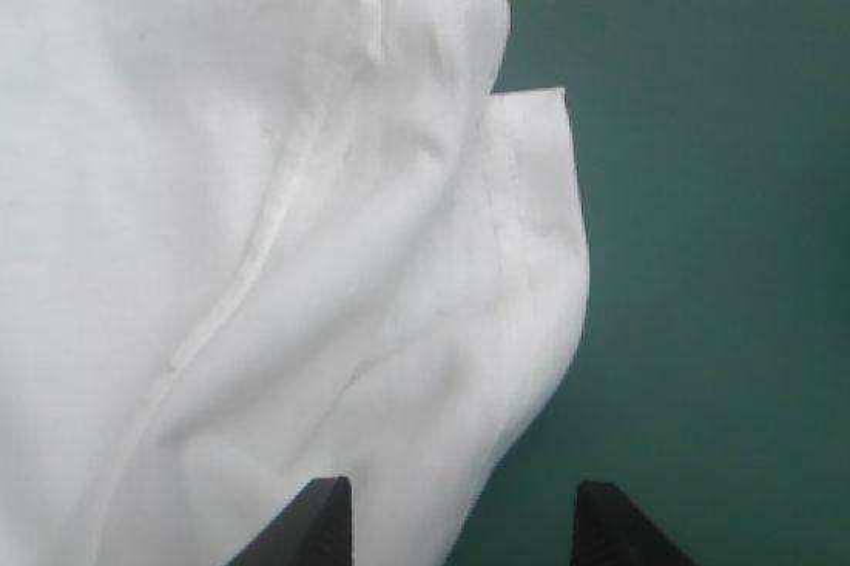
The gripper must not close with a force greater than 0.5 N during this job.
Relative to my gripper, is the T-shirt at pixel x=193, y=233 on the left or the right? Left.
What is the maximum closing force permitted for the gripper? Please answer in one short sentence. The maximum permitted closing force is 0.5 N.
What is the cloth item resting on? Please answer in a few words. A plain dark green surface
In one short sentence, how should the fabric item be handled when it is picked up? Pinch a loose fold gently and lift it slowly so that the fabric does not snag or tear.
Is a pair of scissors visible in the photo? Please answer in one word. No
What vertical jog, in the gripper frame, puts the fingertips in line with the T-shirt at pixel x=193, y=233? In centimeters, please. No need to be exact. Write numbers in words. Up: three centimetres.
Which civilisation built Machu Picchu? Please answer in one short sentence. Machu Picchu was built by the Inca civilisation.
